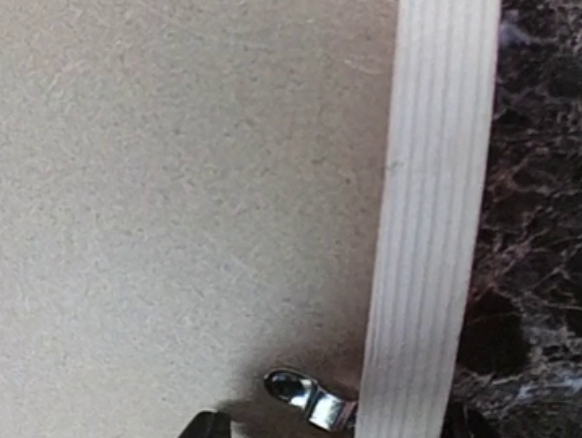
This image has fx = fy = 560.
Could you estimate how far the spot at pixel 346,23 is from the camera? 0.089 m
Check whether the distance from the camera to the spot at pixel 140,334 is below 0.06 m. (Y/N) N
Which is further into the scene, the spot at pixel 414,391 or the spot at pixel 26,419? the spot at pixel 26,419
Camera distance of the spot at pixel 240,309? 0.106 m
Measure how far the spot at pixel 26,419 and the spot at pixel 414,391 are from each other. 0.108 m
